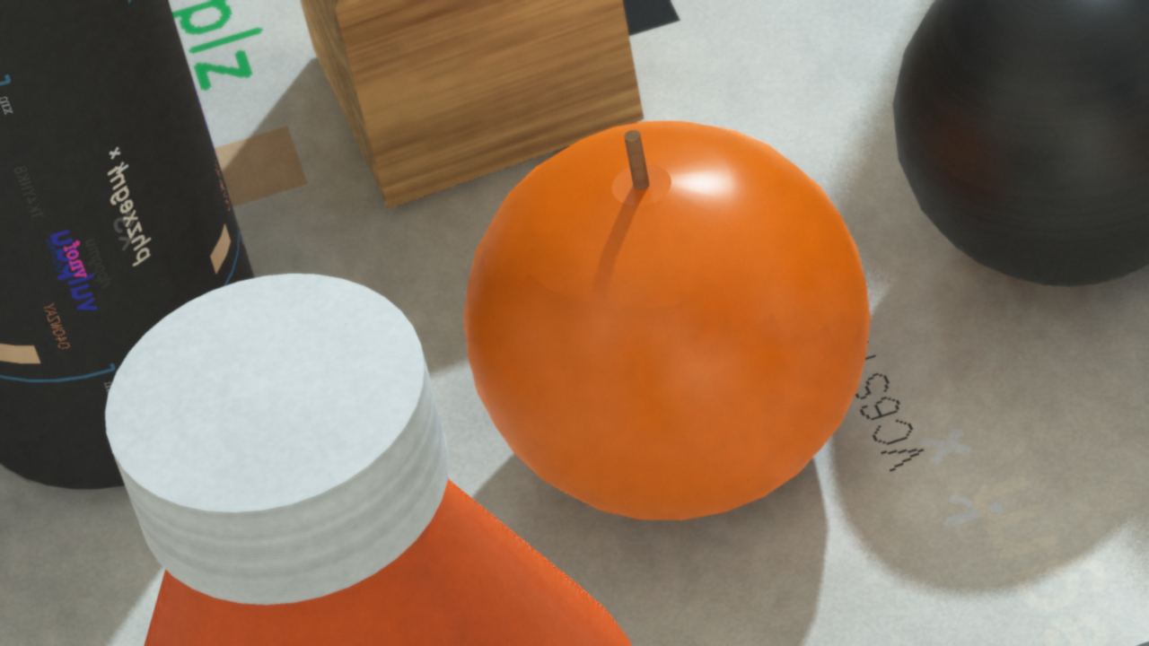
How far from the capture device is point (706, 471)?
49.3 cm

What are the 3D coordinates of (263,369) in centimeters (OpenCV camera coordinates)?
(-2.9, 0.4, 30.2)

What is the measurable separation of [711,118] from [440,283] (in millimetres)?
60

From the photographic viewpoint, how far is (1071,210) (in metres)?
0.51

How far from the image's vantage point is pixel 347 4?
551 mm

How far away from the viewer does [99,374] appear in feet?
1.71

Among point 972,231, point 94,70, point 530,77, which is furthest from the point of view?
point 530,77

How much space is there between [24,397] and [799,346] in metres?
0.13

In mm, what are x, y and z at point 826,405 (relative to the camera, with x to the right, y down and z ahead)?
(38, 13, 498)

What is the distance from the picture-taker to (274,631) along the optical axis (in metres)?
0.30

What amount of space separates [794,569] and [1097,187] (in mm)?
76

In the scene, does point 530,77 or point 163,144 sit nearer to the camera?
point 163,144

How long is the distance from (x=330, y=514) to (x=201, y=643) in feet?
0.09

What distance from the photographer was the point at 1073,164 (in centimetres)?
50.9

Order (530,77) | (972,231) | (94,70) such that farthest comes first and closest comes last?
1. (530,77)
2. (972,231)
3. (94,70)

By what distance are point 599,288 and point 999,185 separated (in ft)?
0.23

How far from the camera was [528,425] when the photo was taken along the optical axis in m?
0.50

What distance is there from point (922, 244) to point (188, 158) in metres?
0.13

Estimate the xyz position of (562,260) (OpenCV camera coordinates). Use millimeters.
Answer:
(-2, -9, 490)

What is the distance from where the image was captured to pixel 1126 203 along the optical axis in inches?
20.16

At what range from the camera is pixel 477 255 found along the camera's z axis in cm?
51.1

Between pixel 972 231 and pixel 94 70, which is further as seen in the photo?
pixel 972 231
